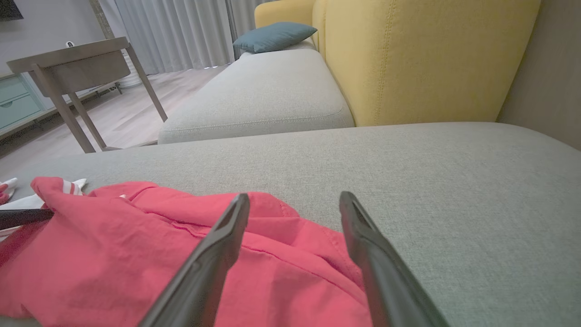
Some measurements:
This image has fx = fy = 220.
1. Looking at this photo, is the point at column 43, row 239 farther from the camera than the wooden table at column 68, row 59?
no
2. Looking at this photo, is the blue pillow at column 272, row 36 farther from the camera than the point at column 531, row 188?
yes
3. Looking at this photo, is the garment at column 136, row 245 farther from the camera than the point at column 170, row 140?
no
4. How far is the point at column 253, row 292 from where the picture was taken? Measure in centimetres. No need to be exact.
15 cm
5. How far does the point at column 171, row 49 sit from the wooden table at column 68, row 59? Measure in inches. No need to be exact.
125 in
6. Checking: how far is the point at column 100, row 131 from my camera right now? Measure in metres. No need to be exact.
1.69 m
